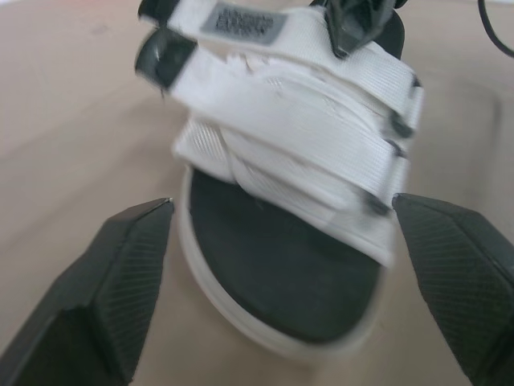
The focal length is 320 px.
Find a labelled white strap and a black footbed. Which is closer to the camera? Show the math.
Labelled white strap: at (277, 120), depth: about 14.0 cm
Black footbed: at (300, 281), depth: about 11.7 cm
Compare the depths: 11.7 < 14.0
Closer: black footbed
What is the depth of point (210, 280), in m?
0.114
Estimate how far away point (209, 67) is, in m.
0.154
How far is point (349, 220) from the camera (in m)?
0.129
